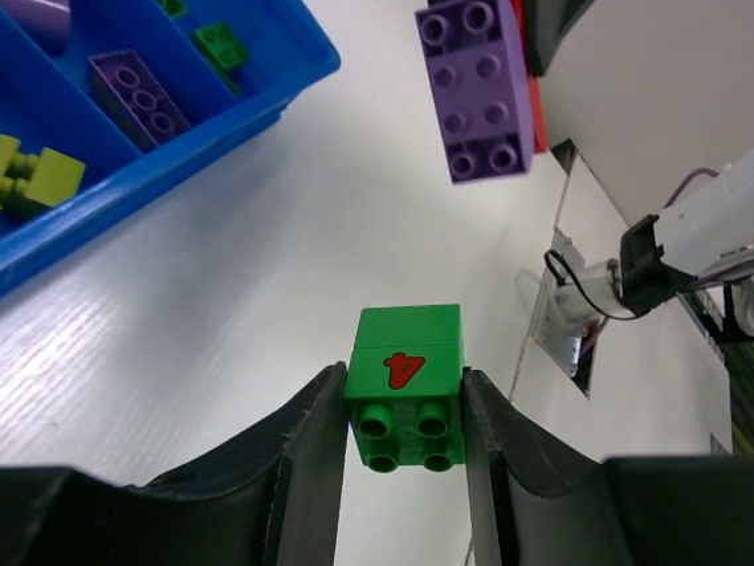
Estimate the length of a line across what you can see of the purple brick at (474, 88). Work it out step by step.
Real span ≈ 3.5 cm
Edge pixels: (434, 97), (526, 77)
Apparent span = √((526 - 434)² + (97 - 77)²) = 94 px
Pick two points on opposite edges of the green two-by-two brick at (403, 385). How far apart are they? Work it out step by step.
Real span ≈ 4.7 cm
Edge pixels: (403, 308), (405, 465)
Apparent span = √((405 - 403)² + (465 - 308)²) = 157 px
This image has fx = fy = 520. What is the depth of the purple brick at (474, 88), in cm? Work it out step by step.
Distance from the camera = focal length × real span / apparent span = 520 × 3.5 / 94 = 19.4 cm
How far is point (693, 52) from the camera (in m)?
0.694
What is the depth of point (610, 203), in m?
0.892
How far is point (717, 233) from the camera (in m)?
0.496
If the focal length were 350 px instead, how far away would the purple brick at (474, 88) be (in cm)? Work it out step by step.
Distance from the camera = focal length × real span / apparent span = 350 × 3.5 / 94 = 13.0 cm
